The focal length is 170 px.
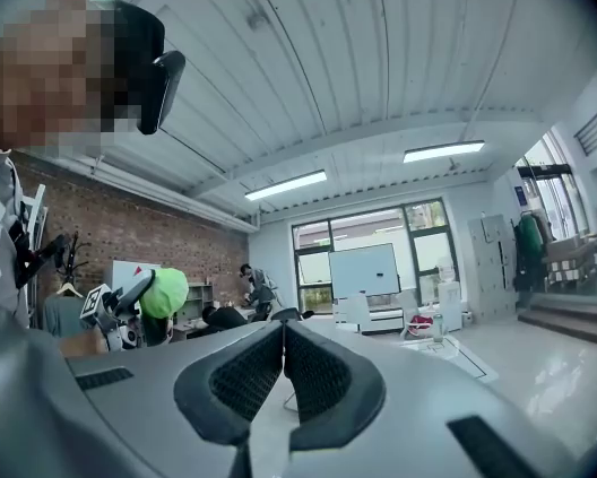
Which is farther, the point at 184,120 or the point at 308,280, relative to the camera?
the point at 308,280

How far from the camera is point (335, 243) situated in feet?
12.37

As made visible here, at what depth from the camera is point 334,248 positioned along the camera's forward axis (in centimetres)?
376.0

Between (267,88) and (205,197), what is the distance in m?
2.27

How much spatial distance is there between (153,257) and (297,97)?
2.59m

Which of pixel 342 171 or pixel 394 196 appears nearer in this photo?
pixel 342 171

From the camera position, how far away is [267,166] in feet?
6.55

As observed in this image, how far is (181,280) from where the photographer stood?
0.26 m

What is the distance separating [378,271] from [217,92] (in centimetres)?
323.3

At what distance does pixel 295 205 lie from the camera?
3.76 meters

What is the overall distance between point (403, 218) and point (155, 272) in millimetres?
4011

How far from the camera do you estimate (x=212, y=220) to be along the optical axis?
3.11m

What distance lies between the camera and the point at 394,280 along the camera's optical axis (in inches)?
106.55

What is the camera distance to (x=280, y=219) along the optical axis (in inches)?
159.66

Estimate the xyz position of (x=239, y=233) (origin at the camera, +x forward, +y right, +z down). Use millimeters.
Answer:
(3926, -1411, -135)

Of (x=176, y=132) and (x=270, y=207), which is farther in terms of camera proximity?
(x=270, y=207)

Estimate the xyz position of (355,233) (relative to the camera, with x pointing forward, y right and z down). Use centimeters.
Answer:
(367.0, 124.4, -12.2)
